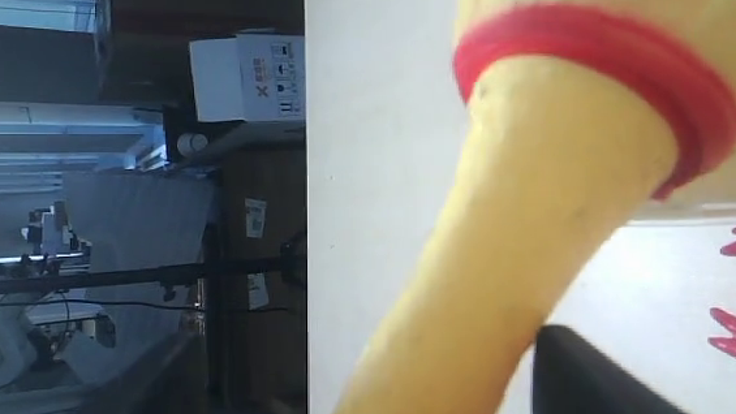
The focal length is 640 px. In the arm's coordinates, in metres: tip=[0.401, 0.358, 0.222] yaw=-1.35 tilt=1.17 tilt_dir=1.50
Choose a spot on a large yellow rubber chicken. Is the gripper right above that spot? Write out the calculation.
Large yellow rubber chicken: pixel (622, 55)
Where the gripper would land: right of the image
Error right in the image ≈ 0.025 m, ignoring height (the point only appears left of the landing spot because of the viewpoint)
Error up in the image ≈ 0.058 m
Image right, in the arm's axes = (cos(yaw), sin(yaw)) = (cos(-1.35), sin(-1.35)) = (0.219, -0.976)
Image up, in the arm's axes = (-sin(yaw), cos(yaw)) = (0.976, 0.219)
Move = error right · image right + error up · image up = 0.025 · (0.219, -0.976) + 0.058 · (0.976, 0.219) = (0.062, -0.012) m
Target = tip + move = (0.401, 0.358) + (0.062, -0.012) = (0.463, 0.346) m
Length of the move = √(0.062² + (-0.012)²) = 0.063 m
Lined up (within 0.02 m)? 0.063 ≥ 0.02, so no
